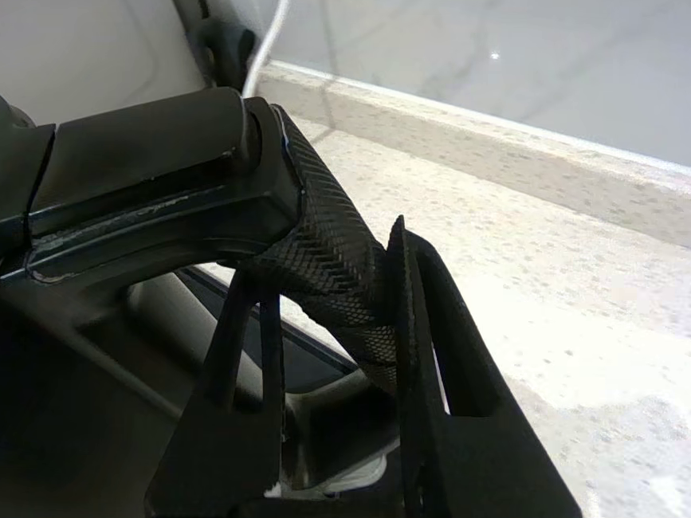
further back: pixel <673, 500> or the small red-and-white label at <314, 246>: Not visible.
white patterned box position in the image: Not in this picture.
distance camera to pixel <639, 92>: 12 inches.
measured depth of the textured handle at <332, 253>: 4 inches.
